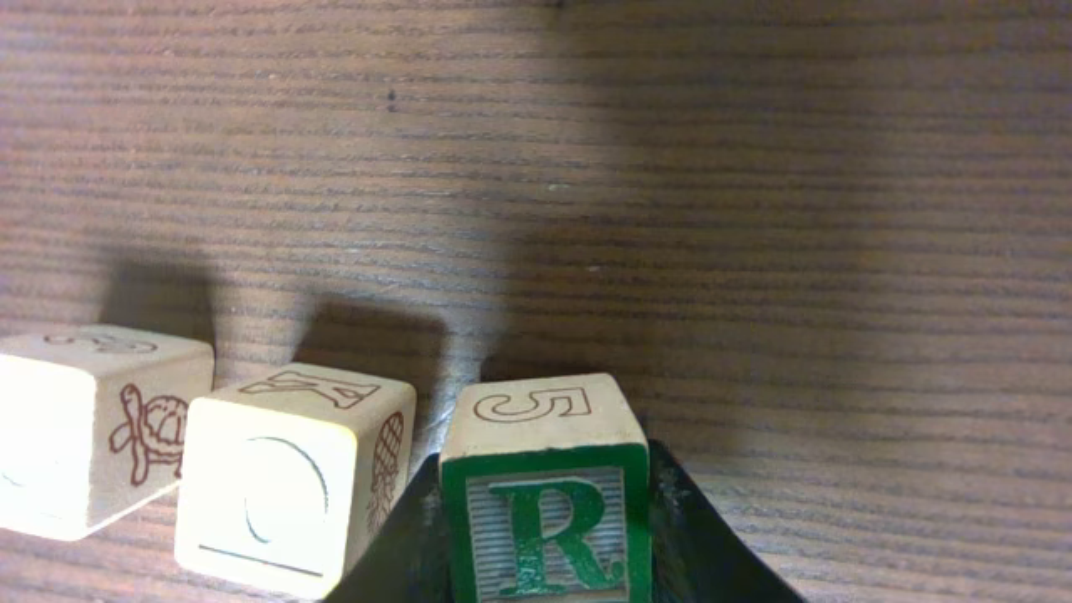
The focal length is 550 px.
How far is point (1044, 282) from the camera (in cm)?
9.9
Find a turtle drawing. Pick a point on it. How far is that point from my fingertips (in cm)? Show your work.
Where the fingertips would meet: pixel (529, 498), depth ≈ 9.5 cm
Turtle drawing: pixel (151, 434), depth ≈ 10.3 cm
Ahead = object depth - fingertip depth = 10.3 - 9.5 = 0.8 cm
Right of the fingertips ≈ -7.2 cm
Down from the fingertips ≈ -0.9 cm
Distance = sqrt(ahead^2 + right^2 + down^2) = sqrt(0.8^2 + (-7.2)^2 + (-0.9)^2) = 7.3 cm
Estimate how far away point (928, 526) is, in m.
0.10
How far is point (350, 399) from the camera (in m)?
0.10
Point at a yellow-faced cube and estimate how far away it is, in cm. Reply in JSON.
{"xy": [298, 436], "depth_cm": 8.6}
